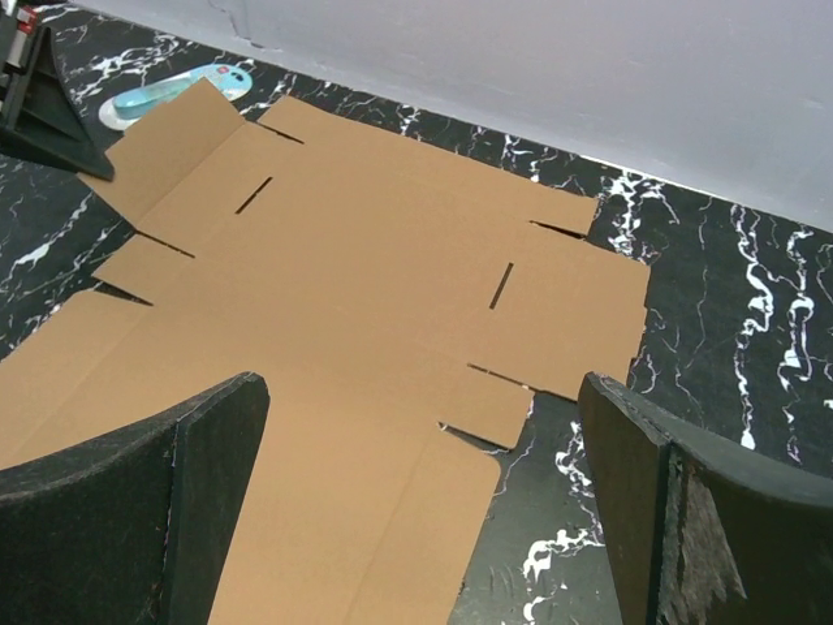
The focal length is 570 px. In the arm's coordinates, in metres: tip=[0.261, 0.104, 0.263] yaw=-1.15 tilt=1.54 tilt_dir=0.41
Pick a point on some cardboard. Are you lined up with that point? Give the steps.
Cardboard: pixel (349, 263)
Where the gripper would land, going straight down: (401, 598)
Gap right in the picture ≈ -0.055 m
Gap up in the picture ≈ 0.273 m
Picture right, in the arm's axes = (cos(yaw), sin(yaw)) = (cos(-1.15), sin(-1.15)) = (0.408, -0.913)
Picture up, in the arm's axes = (-sin(yaw), cos(yaw)) = (0.913, 0.408)
Move = gap right × picture right + gap up × picture up = -0.055 × (0.408, -0.913) + 0.273 × (0.913, 0.408) = (0.227, 0.162) m
New position = tip + move = (0.261, 0.104) + (0.227, 0.162) = (0.488, 0.266) m
Distance to move = √(0.227² + 0.162²) = 0.279 m
Lined up (within 0.02 m)? 0.279 ≥ 0.02, so no
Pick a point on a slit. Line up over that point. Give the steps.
Slit: pixel (510, 263)
Where the gripper would land, going straight down: (401, 598)
Gap right in the picture ≈ 0.093 m
Gap up in the picture ≈ 0.285 m
Picture right, in the arm's axes = (cos(yaw), sin(yaw)) = (cos(-1.15), sin(-1.15)) = (0.408, -0.913)
Picture up, in the arm's axes = (-sin(yaw), cos(yaw)) = (0.913, 0.408)
Move = gap right × picture right + gap up × picture up = 0.093 × (0.408, -0.913) + 0.285 × (0.913, 0.408) = (0.298, 0.031) m
New position = tip + move = (0.261, 0.104) + (0.298, 0.031) = (0.559, 0.135) m
Distance to move = √(0.298² + 0.031²) = 0.300 m
Lined up before the move (within 0.02 m)? 0.300 ≥ 0.02, so no
